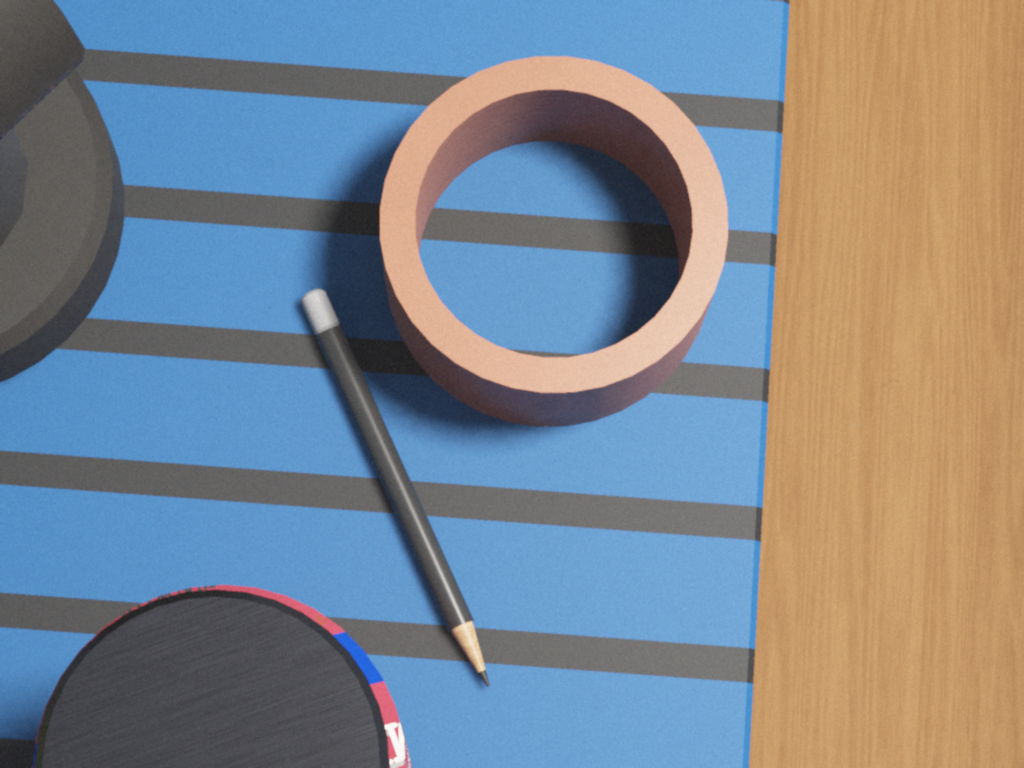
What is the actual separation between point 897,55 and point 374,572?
76.2 cm

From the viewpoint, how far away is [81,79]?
750mm

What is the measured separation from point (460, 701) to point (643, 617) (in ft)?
0.19

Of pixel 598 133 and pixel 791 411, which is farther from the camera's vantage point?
pixel 791 411

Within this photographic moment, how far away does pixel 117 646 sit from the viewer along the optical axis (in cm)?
61.1

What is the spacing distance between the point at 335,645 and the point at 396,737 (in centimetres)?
3.0

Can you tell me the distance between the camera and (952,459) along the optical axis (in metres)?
1.39

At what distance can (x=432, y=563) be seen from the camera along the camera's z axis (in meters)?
0.75

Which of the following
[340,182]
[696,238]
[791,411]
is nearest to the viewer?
[696,238]

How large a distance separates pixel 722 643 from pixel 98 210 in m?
0.21

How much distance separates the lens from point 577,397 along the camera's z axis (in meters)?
0.72

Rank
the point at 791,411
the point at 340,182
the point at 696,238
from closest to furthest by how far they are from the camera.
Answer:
the point at 696,238 < the point at 340,182 < the point at 791,411

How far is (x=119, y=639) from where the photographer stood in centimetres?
61.2

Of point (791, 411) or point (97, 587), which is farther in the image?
point (791, 411)

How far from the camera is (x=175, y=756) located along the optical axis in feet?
1.99

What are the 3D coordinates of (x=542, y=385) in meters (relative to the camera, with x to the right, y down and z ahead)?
(0.008, 0.000, 0.717)

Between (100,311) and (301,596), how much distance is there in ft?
0.33

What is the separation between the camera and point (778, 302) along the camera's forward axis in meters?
1.41

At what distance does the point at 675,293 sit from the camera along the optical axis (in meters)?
0.72

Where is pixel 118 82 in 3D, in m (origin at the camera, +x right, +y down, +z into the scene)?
(-0.116, -0.089, 0.783)

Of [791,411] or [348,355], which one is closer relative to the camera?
[348,355]

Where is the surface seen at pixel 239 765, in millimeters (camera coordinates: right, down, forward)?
(-62, 87, 606)

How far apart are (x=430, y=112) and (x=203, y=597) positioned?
7.02 inches
